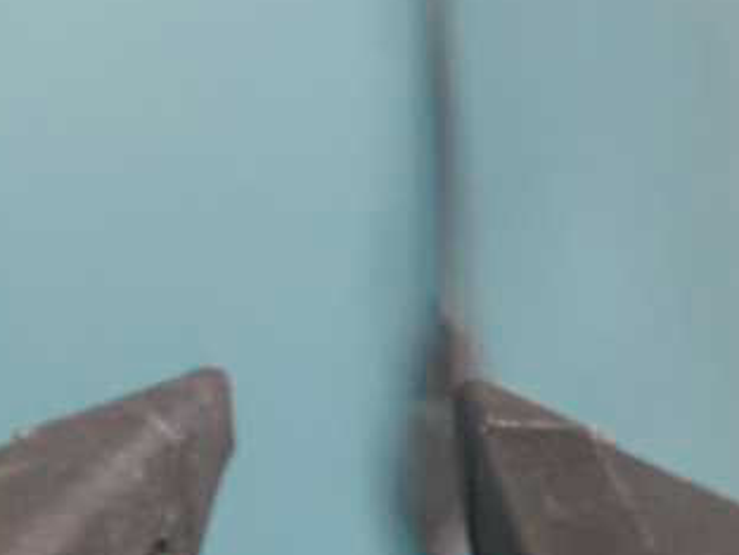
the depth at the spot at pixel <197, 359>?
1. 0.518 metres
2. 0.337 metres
2. 0.337 metres

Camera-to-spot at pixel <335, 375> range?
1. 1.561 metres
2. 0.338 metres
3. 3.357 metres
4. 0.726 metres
2. 0.338 metres

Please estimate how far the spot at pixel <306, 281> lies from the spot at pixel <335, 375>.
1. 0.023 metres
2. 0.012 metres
1. 0.023 metres

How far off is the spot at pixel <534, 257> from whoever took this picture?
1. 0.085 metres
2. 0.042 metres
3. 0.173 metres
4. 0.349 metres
4. 0.349 metres

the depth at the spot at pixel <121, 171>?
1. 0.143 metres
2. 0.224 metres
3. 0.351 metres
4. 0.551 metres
3. 0.351 metres

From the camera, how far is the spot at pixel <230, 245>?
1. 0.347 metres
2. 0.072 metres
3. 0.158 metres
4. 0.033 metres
1. 0.347 metres

